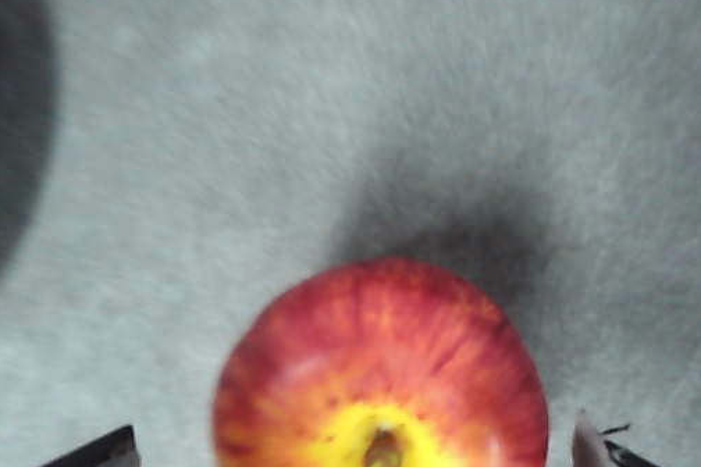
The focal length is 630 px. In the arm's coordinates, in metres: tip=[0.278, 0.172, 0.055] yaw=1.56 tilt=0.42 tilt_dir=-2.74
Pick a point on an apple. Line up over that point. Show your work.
Apple: pixel (380, 428)
Going straight down, the gripper lands at: (362, 444)
Offset right in the image ≈ 0.006 m
Offset up in the image ≈ 0.005 m
Image right, in the arm's axes = (cos(yaw), sin(yaw)) = (cos(1.56), sin(1.56)) = (0.011, 1.000)
Image up, in the arm's axes = (-sin(yaw), cos(yaw)) = (-1.000, 0.011)
Move = offset right × image right + offset up × image up = 0.006 × (0.011, 1.000) + 0.005 × (-1.000, 0.011) = (-0.005, 0.006) m
New position = tip + move = (0.278, 0.172) + (-0.005, 0.006) = (0.273, 0.178) m
Distance to move = √((-0.005)² + 0.006²) = 0.008 m
Lined up already (within 0.02 m)? 0.008 < 0.02, so yes
